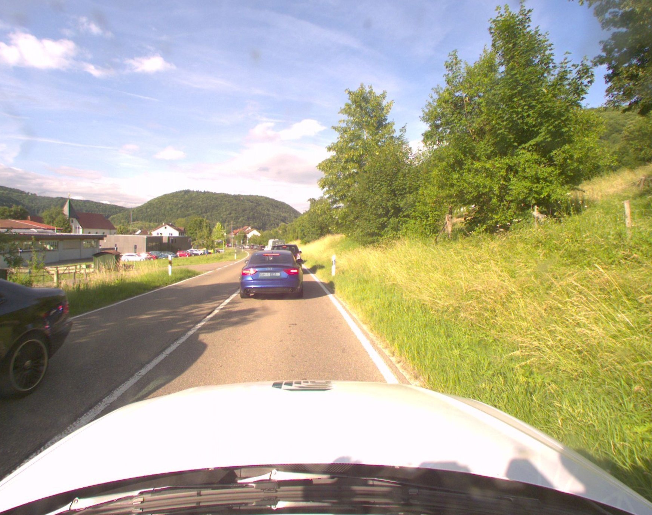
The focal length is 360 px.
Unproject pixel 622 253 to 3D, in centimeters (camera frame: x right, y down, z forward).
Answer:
(440, -7, 582)

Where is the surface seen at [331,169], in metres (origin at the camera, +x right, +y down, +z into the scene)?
(0.40, -8.19, 34.01)

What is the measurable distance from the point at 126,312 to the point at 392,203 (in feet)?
56.6

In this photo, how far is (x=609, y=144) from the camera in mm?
12591

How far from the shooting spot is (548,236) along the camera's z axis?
9.19m

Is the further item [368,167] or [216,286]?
[368,167]

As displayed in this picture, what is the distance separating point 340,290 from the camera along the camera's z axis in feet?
36.8

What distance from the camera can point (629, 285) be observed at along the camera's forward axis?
16.7 ft

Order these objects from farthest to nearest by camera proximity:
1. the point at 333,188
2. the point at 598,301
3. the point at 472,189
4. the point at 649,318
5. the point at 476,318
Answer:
the point at 333,188 > the point at 472,189 > the point at 476,318 > the point at 598,301 > the point at 649,318

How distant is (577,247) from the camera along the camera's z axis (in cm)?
781

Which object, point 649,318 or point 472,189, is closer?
point 649,318

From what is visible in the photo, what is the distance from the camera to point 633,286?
5.37 m

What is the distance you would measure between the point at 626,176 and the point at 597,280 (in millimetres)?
20984

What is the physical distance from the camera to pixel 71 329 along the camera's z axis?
433 cm

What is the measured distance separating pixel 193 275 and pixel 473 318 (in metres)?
14.9

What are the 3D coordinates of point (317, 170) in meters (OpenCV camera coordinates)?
(-0.85, -7.78, 32.70)

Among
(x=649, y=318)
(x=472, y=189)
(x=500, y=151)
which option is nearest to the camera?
(x=649, y=318)

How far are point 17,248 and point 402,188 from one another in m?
19.8

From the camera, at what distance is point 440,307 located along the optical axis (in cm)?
739

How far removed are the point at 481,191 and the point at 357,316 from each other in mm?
6077

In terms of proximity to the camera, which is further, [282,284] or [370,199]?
[370,199]

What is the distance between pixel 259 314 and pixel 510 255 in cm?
611

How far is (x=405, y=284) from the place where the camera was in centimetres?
879
